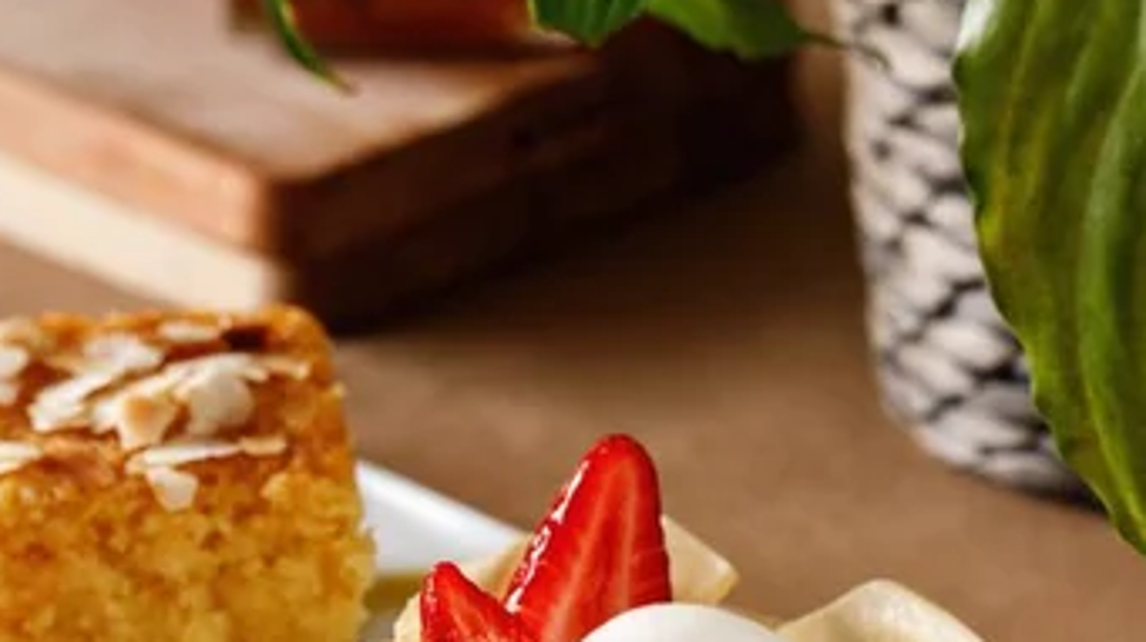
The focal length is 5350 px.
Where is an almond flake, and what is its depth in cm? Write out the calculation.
Pixel: (210, 452)
Endpoints: (136, 458), (283, 442)
Apparent size = √((283 - 136)² + (458 - 442)²) = 148 px
True size ≈ 2.1 cm
Depth = focal length × true size / apparent size = 5350 × 2.1 / 148 = 75.9 cm
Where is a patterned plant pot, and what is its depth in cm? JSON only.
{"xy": [919, 142], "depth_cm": 82.6}
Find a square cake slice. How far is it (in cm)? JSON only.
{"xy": [105, 529], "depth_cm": 74.9}
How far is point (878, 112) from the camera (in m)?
0.835
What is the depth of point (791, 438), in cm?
86.8
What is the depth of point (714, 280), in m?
0.929
